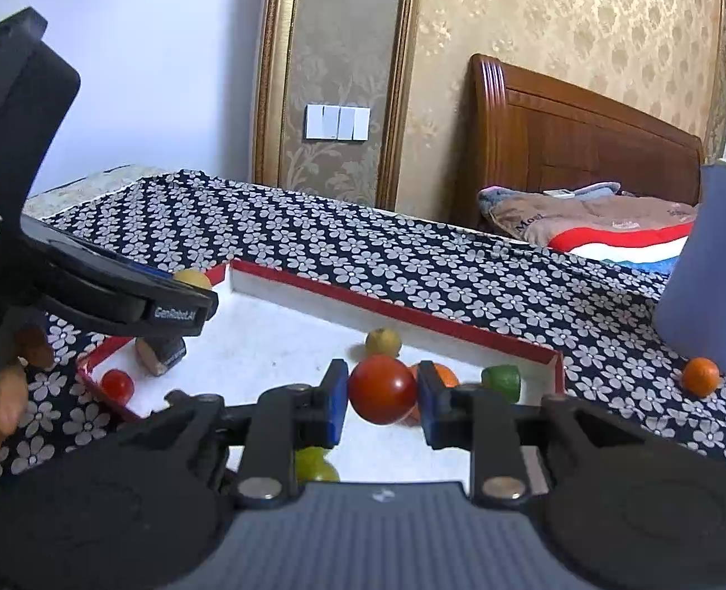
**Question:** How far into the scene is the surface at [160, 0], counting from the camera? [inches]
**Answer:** Approximately 29.8 inches.

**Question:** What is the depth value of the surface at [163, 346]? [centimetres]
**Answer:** Approximately 28.7 centimetres.

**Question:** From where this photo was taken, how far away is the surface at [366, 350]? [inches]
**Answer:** Approximately 13.2 inches.

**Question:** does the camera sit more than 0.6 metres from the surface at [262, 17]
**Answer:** Yes.

